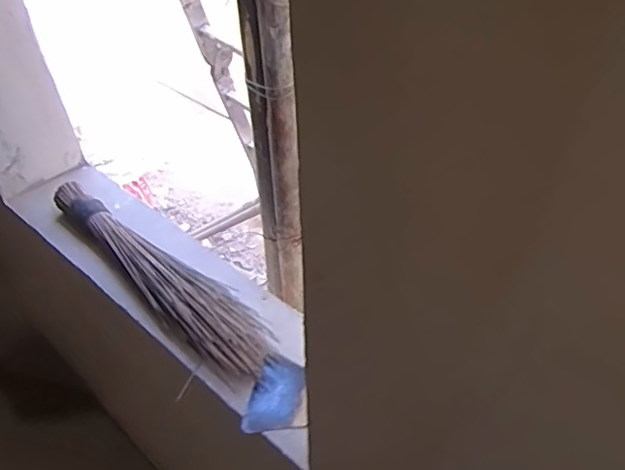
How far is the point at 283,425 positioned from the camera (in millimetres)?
708

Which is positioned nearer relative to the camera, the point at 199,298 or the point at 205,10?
the point at 199,298

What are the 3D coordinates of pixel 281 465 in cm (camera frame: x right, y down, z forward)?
(-9.2, 69.7, 166.1)

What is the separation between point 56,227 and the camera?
3.223ft

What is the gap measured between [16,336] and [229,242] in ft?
3.329

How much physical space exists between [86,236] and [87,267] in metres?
0.057

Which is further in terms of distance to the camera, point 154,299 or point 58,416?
point 58,416

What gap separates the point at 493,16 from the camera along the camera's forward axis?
47.4cm

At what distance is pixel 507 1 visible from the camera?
46.2 centimetres

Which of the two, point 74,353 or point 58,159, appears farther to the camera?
point 74,353

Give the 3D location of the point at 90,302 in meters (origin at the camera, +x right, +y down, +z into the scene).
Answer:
(-0.676, 0.206, 1.675)

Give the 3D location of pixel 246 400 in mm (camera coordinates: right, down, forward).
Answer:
(-89, 221, 734)

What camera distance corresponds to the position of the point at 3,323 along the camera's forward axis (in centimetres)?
164.9

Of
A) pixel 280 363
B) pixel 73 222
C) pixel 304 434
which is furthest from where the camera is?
pixel 73 222

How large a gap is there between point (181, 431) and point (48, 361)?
0.462 m

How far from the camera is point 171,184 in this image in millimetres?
2800

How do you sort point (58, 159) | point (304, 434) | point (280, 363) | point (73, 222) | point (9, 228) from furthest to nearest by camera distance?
point (9, 228)
point (58, 159)
point (73, 222)
point (280, 363)
point (304, 434)

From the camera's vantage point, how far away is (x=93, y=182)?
3.547ft

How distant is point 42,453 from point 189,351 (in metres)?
1.203

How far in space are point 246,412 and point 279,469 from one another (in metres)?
1.066

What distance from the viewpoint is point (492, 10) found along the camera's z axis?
0.471 metres

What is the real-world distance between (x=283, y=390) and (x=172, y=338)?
188 mm

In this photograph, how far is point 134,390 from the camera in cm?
171.0
